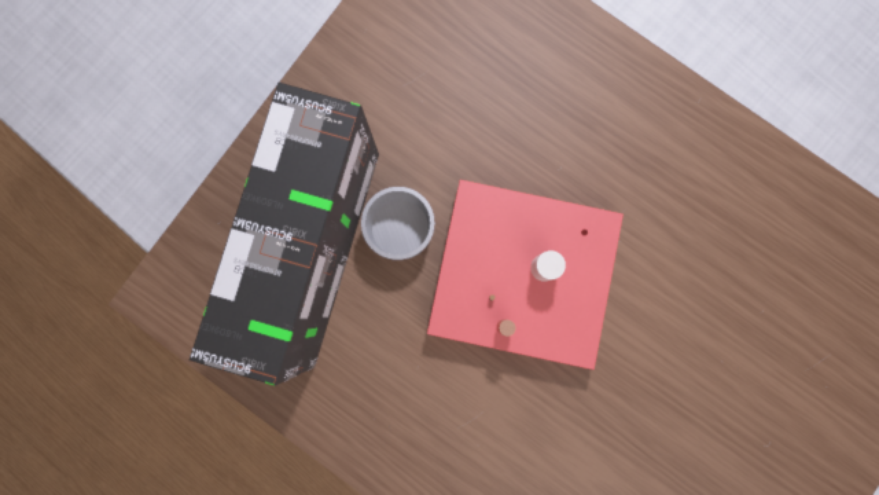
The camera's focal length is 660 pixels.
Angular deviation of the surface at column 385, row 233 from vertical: 90°
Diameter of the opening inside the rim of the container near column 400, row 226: 5.0 cm
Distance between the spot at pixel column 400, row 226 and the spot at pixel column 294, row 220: 14.2 cm
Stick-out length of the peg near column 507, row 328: 2.6 cm
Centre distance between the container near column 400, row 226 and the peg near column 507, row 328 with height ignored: 11.4 cm
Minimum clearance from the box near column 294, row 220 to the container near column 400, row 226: 0.6 cm
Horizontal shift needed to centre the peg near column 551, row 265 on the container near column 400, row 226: 11.8 cm
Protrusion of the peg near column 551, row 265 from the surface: 3.3 cm
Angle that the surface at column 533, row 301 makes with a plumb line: 90°
